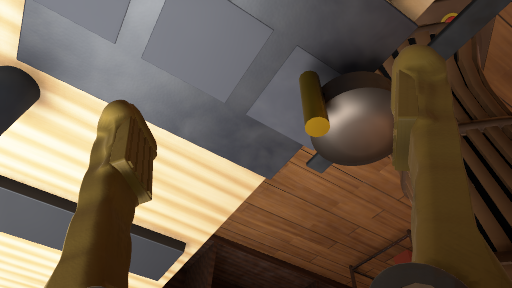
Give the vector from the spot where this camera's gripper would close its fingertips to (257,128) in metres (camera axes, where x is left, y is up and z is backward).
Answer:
(0.001, 0.004, -0.294)

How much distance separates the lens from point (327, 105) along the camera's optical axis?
1.015ft

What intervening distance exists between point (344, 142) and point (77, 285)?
28.4cm

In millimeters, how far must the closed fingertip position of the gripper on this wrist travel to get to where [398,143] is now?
58

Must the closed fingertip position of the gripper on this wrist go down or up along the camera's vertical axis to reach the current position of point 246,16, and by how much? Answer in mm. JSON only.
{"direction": "up", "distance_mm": 115}

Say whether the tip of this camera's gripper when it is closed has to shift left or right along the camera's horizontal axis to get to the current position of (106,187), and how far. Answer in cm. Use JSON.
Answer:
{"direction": "left", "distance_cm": 4.9}

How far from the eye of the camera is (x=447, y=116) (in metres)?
0.090

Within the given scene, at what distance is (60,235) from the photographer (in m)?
0.595

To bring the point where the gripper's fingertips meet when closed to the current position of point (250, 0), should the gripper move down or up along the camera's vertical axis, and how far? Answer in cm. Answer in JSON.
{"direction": "up", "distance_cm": 12.8}

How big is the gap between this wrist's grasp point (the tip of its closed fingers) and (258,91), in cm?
26.2

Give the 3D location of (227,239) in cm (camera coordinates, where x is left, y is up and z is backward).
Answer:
(16.8, -56.3, -190.0)

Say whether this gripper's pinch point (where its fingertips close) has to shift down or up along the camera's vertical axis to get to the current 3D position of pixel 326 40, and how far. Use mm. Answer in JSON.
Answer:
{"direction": "up", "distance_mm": 95}

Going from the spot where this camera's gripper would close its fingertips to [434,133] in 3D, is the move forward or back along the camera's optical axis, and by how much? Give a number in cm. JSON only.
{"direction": "back", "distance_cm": 5.0}

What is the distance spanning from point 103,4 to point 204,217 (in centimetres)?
37.6

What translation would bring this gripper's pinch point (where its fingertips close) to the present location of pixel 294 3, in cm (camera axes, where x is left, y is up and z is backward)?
(-3.6, 12.5, -19.1)

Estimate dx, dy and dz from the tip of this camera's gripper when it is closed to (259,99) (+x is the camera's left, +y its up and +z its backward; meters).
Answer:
(-0.002, 0.038, -0.263)

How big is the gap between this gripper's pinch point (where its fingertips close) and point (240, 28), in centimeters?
23.4

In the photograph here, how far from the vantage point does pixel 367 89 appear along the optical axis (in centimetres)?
29.7

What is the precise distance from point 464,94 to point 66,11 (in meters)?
0.815

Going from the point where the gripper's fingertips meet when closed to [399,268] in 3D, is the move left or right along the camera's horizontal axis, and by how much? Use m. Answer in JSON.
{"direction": "right", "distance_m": 0.023}
